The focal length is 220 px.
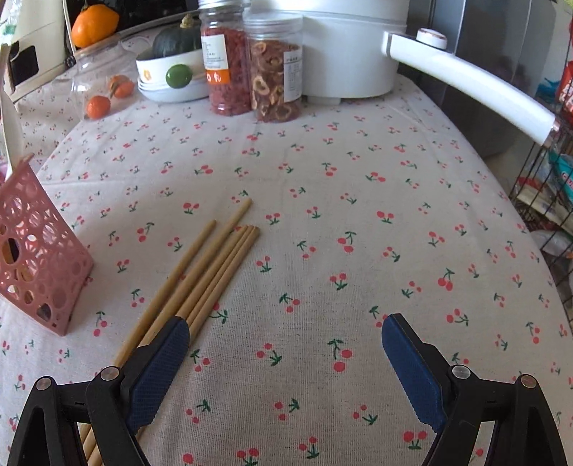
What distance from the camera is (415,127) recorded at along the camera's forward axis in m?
0.278

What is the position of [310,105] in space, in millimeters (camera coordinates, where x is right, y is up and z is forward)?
(28, 170, 300)

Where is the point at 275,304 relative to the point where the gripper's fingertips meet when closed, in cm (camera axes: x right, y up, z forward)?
(-0.9, 0.0, 2.1)

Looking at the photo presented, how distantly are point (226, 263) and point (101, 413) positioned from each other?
0.391 feet

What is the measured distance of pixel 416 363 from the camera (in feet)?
0.252

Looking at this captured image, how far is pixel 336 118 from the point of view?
280 millimetres

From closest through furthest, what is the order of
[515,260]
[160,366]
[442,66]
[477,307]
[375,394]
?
[160,366] < [375,394] < [477,307] < [515,260] < [442,66]

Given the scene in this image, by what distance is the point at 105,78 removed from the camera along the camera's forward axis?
293 mm

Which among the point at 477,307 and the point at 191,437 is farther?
the point at 477,307

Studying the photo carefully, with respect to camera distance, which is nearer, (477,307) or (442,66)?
(477,307)

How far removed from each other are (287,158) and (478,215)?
184 mm

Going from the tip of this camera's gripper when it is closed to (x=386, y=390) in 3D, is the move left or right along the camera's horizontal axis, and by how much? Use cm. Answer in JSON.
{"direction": "right", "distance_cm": 5.1}

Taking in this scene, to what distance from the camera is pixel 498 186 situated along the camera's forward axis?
221mm

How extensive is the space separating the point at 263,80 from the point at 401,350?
0.261 metres

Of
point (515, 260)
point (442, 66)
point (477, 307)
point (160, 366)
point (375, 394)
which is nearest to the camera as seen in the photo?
point (160, 366)

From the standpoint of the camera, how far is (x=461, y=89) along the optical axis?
0.198 m

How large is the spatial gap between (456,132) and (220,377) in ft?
1.242

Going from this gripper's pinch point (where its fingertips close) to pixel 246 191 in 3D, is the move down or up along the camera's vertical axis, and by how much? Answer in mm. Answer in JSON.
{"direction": "up", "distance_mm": 76}

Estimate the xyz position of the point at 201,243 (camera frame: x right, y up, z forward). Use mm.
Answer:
(-59, -2, 174)

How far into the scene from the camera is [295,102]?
0.866 feet

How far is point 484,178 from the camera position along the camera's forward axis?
227 mm

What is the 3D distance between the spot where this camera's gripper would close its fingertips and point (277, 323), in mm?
18

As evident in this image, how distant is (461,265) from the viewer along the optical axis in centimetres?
16.3

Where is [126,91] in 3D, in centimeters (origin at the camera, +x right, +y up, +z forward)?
(-27.8, 25.8, 33.9)

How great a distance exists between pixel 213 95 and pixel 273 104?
0.078 meters

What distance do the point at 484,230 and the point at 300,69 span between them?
0.781 feet

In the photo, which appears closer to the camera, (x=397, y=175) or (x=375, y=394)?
(x=375, y=394)
